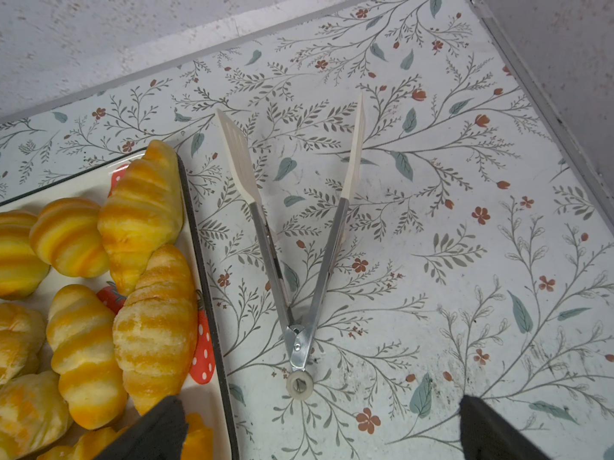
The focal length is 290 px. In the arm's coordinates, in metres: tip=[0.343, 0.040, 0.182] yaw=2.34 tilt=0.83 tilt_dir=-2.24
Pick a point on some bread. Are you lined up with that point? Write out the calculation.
Bread: pixel (147, 212)
Spot straight below the gripper: (348, 381)
Error right in the image ≈ -0.180 m
Error up in the image ≈ 0.140 m
Image right, in the arm's axes = (cos(yaw), sin(yaw)) = (cos(2.34), sin(2.34)) = (-0.696, 0.718)
Image up, in the arm's axes = (-sin(yaw), cos(yaw)) = (-0.718, -0.696)
Move = error right × image right + error up × image up = -0.180 × (-0.696, 0.718) + 0.140 × (-0.718, -0.696) = (0.025, -0.227) m
New position = tip + move = (0.343, 0.040) + (0.025, -0.227) = (0.368, -0.187) m
Distance to move = √(0.025² + (-0.227)²) = 0.228 m
Lined up (within 0.02 m)? 0.228 ≥ 0.02, so no
